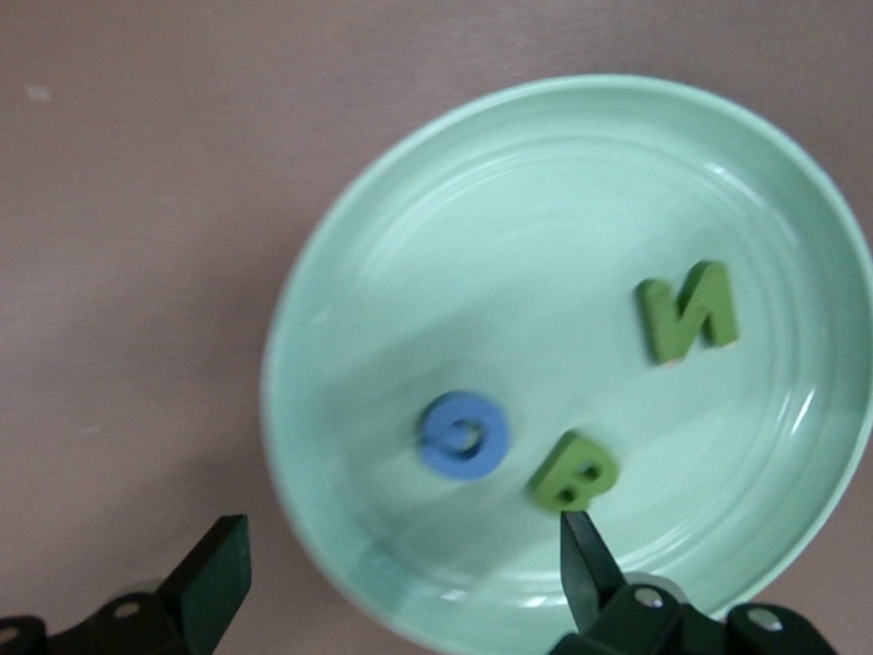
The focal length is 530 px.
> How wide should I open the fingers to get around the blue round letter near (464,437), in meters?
~0.032 m
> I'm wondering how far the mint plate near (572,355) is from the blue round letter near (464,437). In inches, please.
~1.9 in
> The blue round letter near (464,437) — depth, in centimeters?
~18.6 cm
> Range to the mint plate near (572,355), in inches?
~7.3 in
